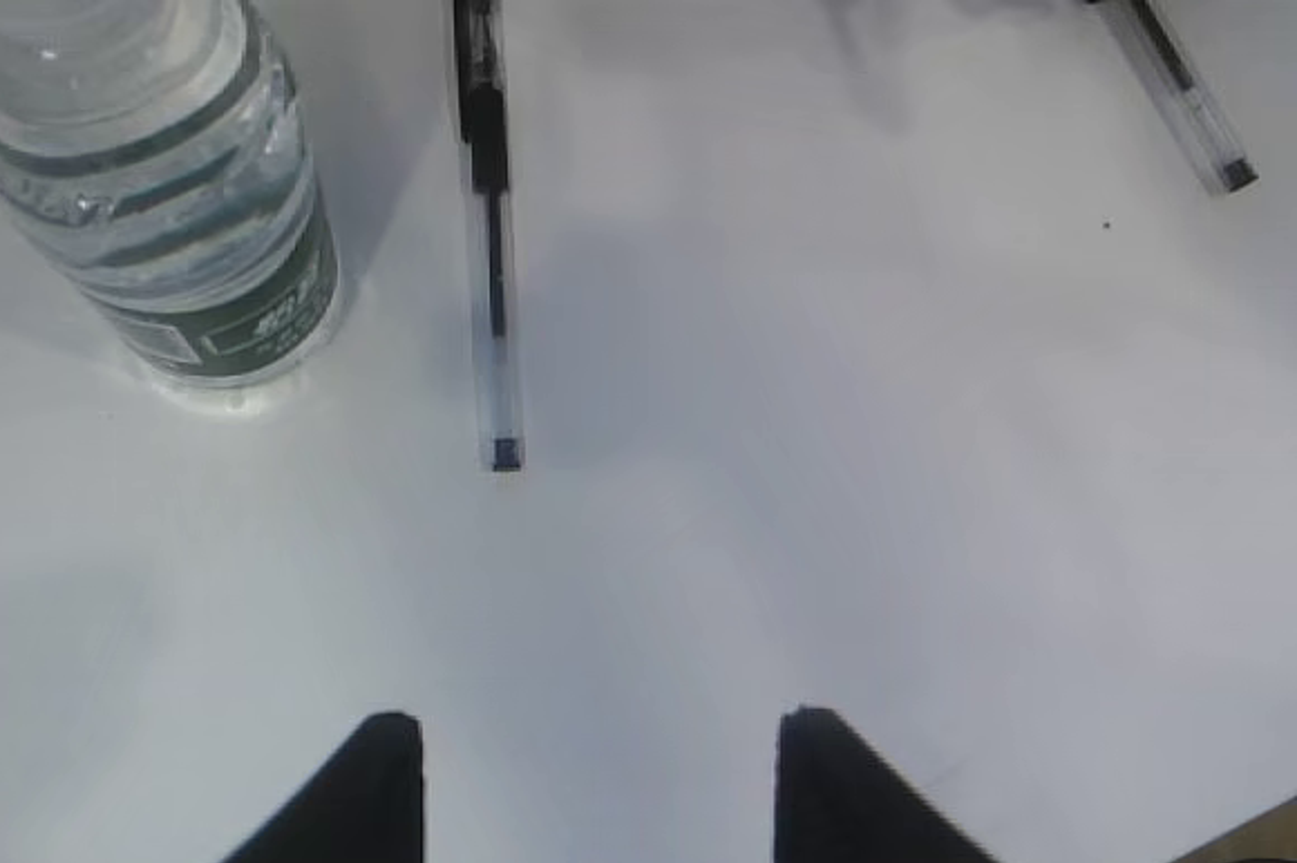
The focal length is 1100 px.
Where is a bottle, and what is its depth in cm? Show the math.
Pixel: (130, 124)
Edges: (9, 213), (304, 141)
Size in the image = √((304 − 9)² + (213 − 141)²) = 304 px
True size ≈ 5.4 cm
Distance from the camera = focal length × true size ÷ size in the image = 1100 × 5.4 ÷ 304 = 19.5 cm
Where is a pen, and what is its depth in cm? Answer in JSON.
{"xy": [488, 188], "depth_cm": 32.5}
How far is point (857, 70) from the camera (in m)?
0.353
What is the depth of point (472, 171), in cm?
32.8
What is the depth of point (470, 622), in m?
0.309
